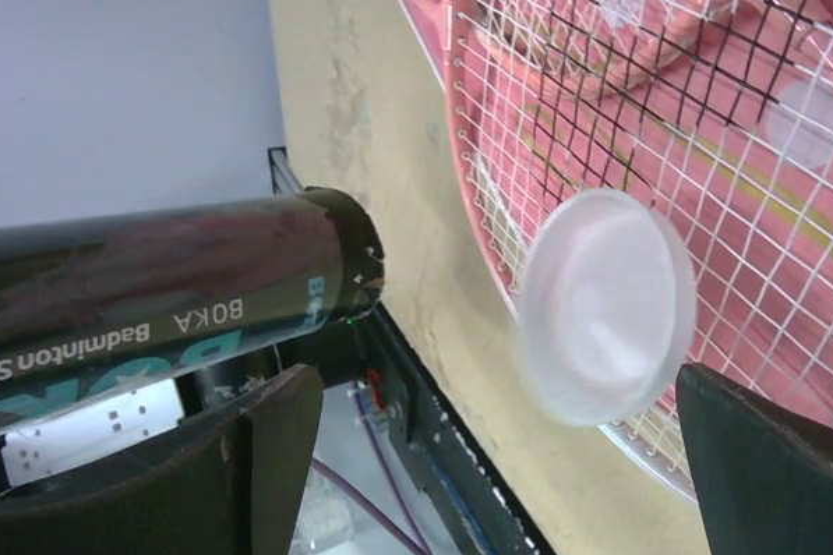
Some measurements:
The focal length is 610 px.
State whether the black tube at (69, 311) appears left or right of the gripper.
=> left
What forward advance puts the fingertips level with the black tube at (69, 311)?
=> 1.4 in
